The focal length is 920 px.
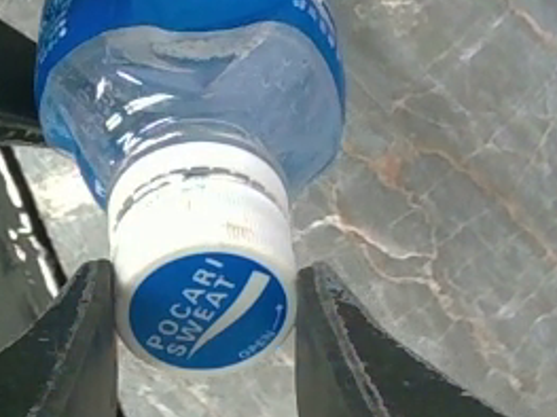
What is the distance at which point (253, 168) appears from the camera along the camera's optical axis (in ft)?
0.497

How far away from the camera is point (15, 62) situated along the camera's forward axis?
21.1 cm

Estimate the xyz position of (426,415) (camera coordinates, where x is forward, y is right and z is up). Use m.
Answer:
(0.086, 0.014, -0.019)

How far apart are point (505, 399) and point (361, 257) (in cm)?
7.0

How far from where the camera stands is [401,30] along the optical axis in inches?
13.22

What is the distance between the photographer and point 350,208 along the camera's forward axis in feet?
1.115

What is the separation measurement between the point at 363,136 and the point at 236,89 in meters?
0.178

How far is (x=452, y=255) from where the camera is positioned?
1.087 ft

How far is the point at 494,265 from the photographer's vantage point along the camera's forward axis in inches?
12.92

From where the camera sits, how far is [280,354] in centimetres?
34.6

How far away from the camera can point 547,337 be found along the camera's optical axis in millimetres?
324

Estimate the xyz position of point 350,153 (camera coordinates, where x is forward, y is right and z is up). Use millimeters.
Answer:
(340, 26, 21)

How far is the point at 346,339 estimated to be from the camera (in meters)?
0.108

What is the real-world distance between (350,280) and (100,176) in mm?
184

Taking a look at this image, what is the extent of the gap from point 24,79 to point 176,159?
77mm

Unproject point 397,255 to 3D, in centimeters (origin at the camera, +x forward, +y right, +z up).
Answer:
(33.6, 4.2, -1.7)
